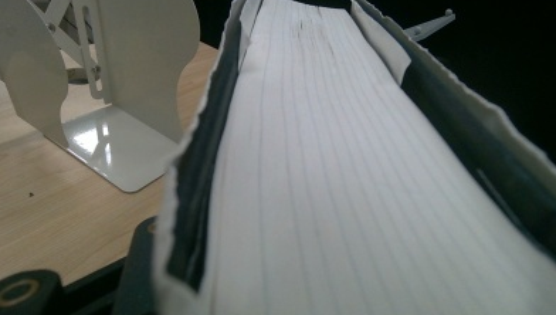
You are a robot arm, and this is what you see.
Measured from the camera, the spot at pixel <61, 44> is 30.3 cm away.
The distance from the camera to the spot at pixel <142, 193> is 28.9 cm.
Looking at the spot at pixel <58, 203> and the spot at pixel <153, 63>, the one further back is the spot at pixel <153, 63>.
